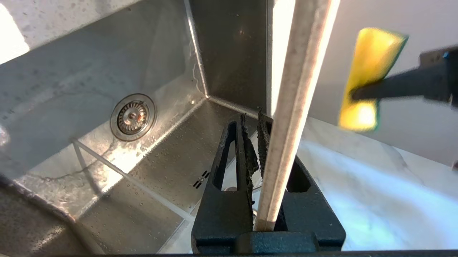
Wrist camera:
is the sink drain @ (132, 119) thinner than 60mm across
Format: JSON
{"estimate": false}

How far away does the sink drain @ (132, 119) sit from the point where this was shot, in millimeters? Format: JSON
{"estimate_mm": 527}

